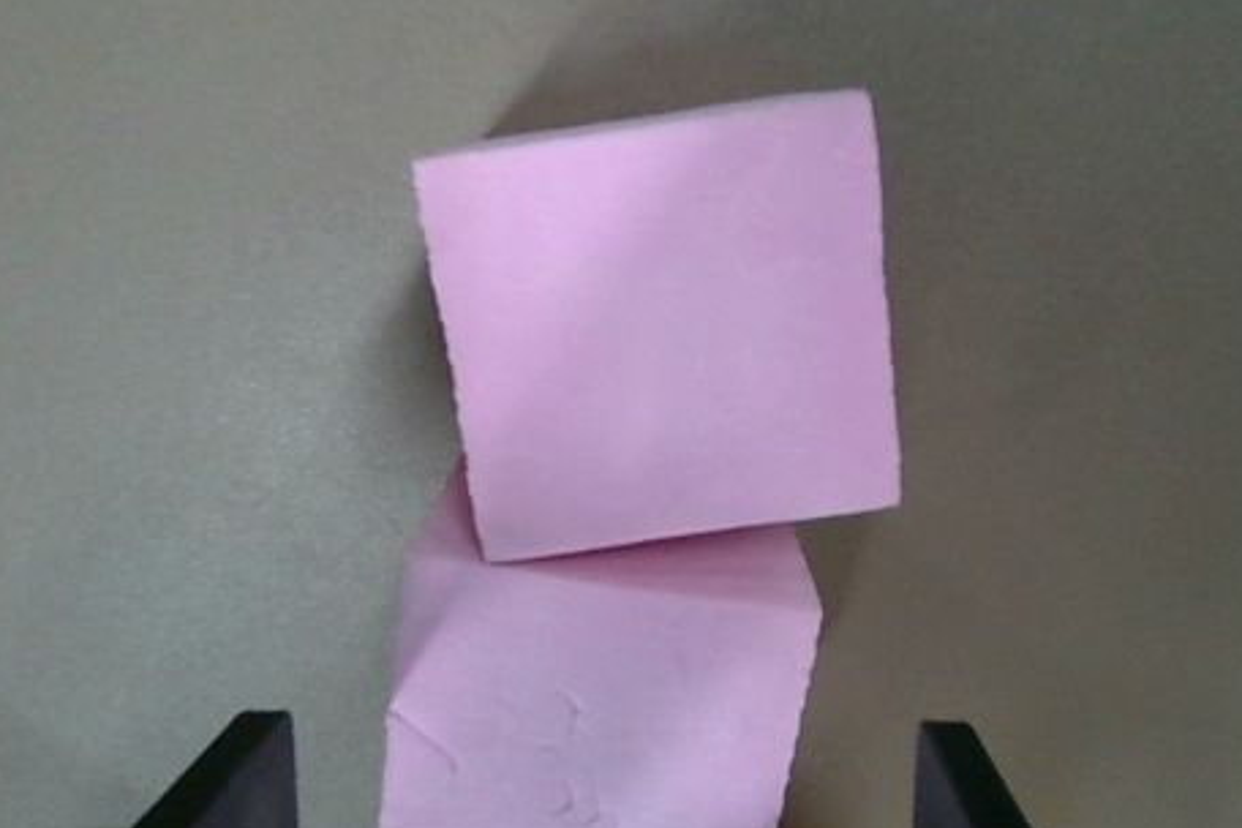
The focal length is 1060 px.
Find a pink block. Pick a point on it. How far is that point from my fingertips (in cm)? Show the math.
Where the fingertips would meet: at (606, 775), depth: about 16.4 cm
Pink block: at (603, 742), depth: about 16.4 cm
Forward = object depth - fingertip depth = 16.4 - 16.4 = 0.0 cm
Right of the fingertips: about -0.1 cm
Down from the fingertips: about -0.5 cm
Straight-line distance = sqrt(forward^2 + right^2 + down^2) = sqrt(0.0^2 + (-0.1)^2 + (-0.5)^2) = 0.5 cm
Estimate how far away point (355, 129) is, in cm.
19.7
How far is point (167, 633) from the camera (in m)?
0.222
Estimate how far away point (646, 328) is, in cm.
14.7
